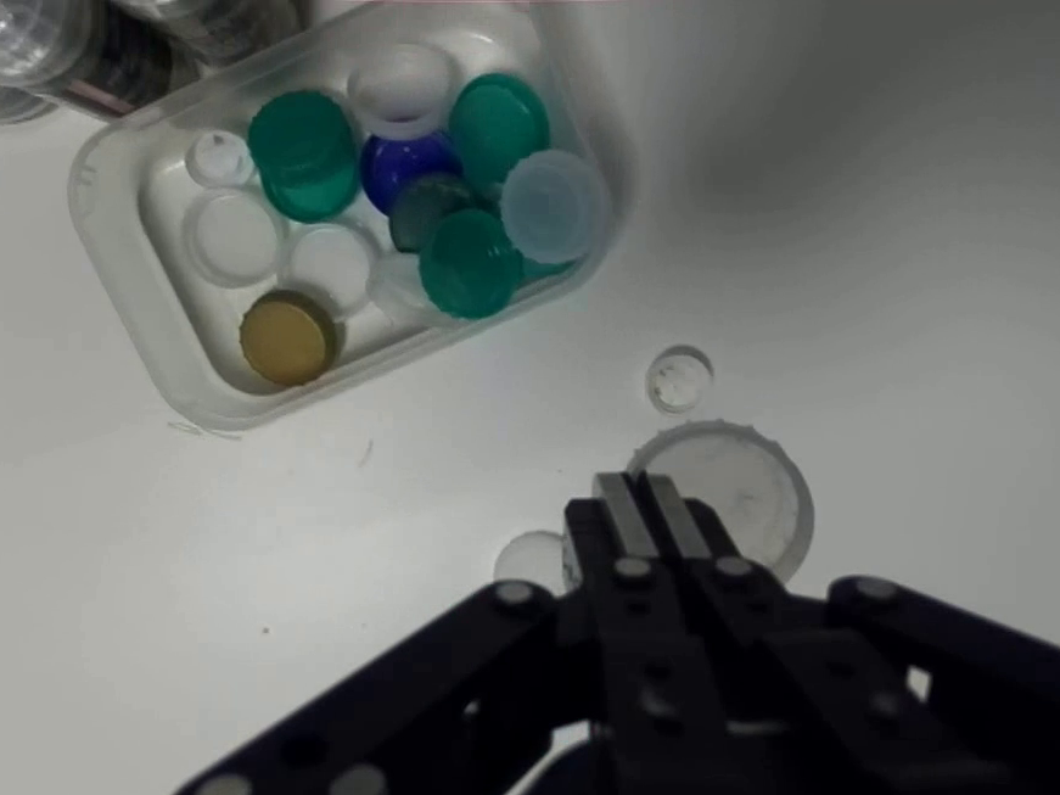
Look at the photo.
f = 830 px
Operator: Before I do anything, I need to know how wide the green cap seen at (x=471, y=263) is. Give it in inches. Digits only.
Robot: 1.4
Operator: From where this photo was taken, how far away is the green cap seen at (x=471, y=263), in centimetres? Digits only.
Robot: 31.4
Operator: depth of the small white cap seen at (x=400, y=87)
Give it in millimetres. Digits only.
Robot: 327
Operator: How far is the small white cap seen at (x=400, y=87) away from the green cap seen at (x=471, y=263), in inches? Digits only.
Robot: 3.1
